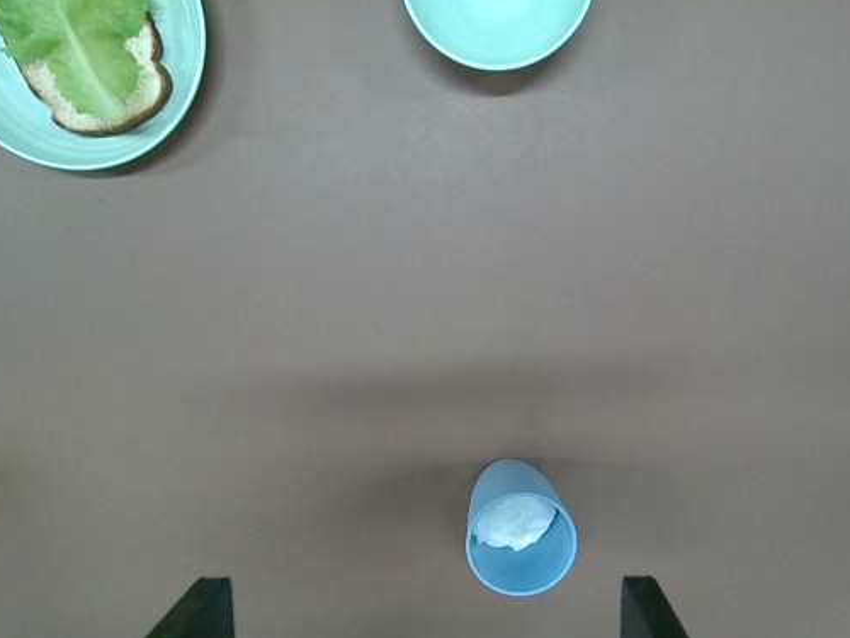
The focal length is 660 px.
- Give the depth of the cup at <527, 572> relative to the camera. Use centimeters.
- about 50.1 centimetres
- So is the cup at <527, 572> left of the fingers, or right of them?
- right
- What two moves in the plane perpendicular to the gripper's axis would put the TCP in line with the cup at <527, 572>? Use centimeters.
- 5.3 centimetres to the right, 14.2 centimetres down
